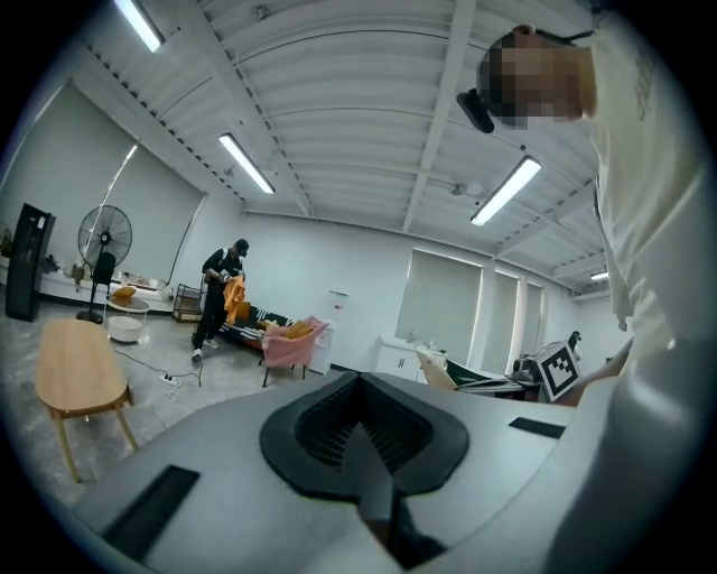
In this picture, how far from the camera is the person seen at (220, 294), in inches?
75.2 in, roughly.
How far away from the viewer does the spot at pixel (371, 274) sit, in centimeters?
Estimated at 310.1 cm.
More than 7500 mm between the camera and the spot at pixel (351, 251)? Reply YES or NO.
NO
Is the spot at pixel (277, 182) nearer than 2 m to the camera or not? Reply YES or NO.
NO
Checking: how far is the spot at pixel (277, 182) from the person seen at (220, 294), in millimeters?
Looks like 2152 mm.
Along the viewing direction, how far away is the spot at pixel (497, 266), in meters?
2.911 m, roughly.
